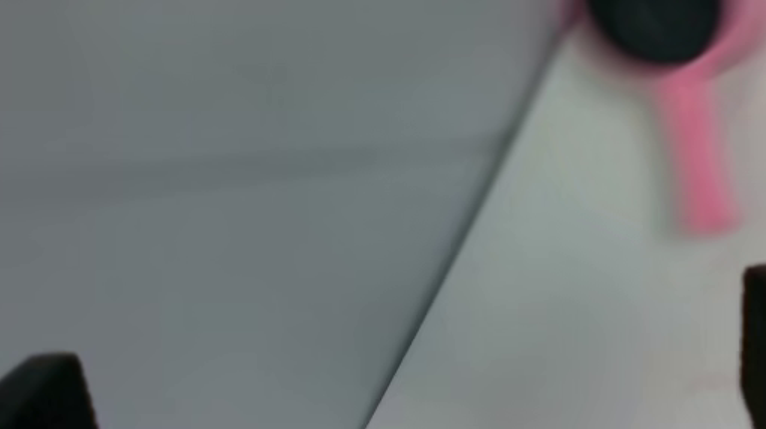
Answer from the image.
* **the handle z distance from camera:** 0.453m
* **the handle longest dimension:** 0.080m
